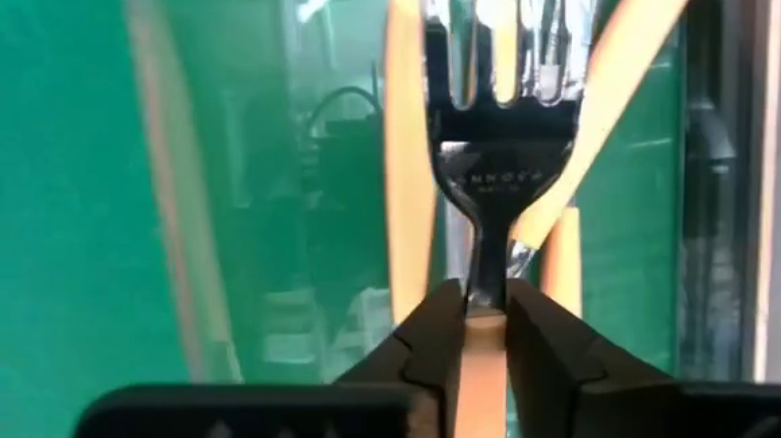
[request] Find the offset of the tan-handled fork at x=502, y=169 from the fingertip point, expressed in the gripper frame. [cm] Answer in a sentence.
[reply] The move is 0.4 cm to the right, 3.4 cm up and 0.5 cm back.
